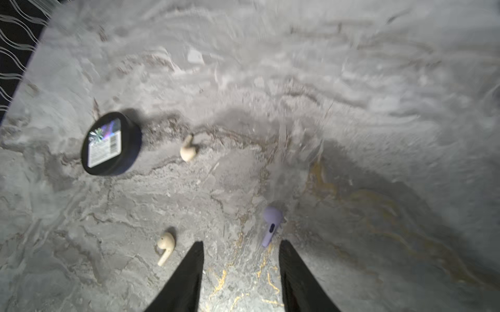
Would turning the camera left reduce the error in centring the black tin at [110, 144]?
Yes
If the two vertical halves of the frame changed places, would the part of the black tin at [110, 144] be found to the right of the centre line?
Yes
